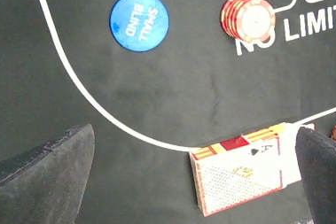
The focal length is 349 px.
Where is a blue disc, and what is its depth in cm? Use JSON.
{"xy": [140, 21], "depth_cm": 29.1}
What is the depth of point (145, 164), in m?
0.333
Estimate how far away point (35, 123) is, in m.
0.288
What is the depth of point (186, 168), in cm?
34.9
